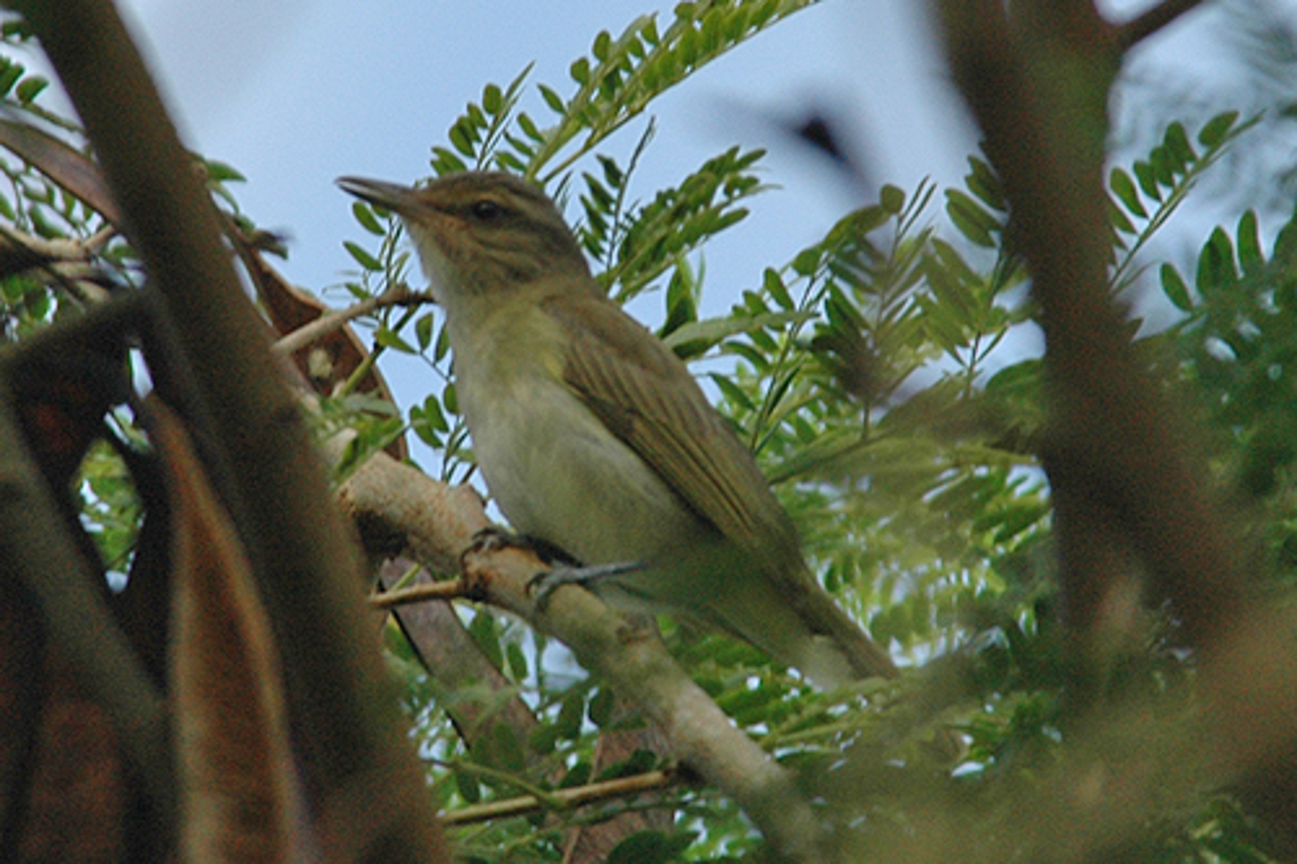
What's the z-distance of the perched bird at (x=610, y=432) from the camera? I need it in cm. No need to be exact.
53 cm.

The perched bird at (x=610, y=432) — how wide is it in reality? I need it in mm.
48 mm.

